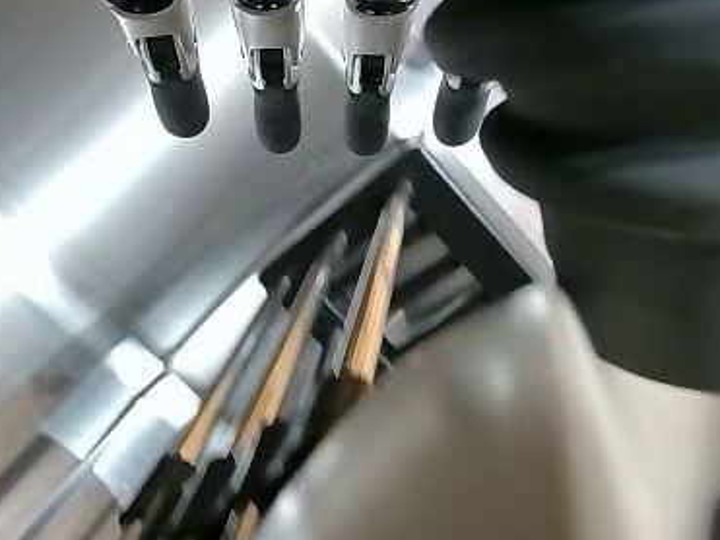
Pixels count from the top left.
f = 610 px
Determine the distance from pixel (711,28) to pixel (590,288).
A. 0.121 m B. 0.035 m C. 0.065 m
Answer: B. 0.035 m
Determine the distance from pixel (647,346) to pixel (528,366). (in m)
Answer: 0.020 m
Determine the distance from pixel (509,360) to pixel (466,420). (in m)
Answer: 0.012 m
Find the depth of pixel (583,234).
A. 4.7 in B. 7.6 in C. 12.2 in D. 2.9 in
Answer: D. 2.9 in
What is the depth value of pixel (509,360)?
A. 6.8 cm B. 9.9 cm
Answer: B. 9.9 cm
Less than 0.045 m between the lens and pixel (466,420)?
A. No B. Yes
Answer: A. No
